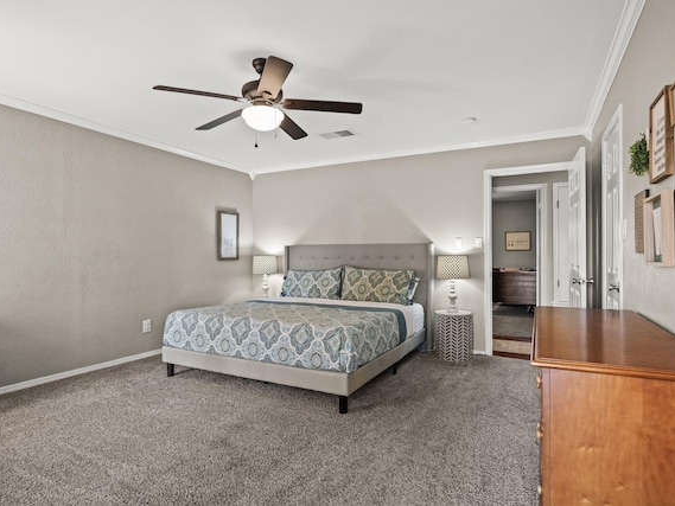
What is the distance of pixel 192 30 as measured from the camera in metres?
2.40

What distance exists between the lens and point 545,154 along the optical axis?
430cm

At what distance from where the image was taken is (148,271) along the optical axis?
15.0ft

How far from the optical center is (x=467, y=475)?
6.84 feet

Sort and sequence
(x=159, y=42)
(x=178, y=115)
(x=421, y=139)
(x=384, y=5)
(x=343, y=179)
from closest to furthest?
1. (x=384, y=5)
2. (x=159, y=42)
3. (x=178, y=115)
4. (x=421, y=139)
5. (x=343, y=179)

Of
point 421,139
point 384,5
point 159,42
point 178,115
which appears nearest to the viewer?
point 384,5

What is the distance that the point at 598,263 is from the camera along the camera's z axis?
3406 millimetres

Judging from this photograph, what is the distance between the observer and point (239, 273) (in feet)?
19.3

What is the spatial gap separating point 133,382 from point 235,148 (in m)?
2.79

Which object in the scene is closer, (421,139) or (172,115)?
(172,115)

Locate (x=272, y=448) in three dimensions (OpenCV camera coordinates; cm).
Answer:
(-39, 116, 242)

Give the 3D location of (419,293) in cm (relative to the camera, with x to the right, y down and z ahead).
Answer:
(97, 48, 480)

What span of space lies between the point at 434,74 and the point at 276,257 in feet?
11.9

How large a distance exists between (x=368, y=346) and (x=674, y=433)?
89.8 inches

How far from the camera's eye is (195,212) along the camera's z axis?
5.16 m

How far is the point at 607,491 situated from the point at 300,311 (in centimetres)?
297

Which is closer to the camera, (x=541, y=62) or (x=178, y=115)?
(x=541, y=62)

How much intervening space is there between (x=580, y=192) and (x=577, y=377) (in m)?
2.70

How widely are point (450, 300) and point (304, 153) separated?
2537 mm

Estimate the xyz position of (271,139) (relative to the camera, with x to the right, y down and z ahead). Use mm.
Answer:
(-737, -1267, 4551)

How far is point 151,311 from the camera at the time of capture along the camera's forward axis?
15.2ft

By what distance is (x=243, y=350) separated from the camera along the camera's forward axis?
11.0ft

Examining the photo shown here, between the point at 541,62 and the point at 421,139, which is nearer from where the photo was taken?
the point at 541,62
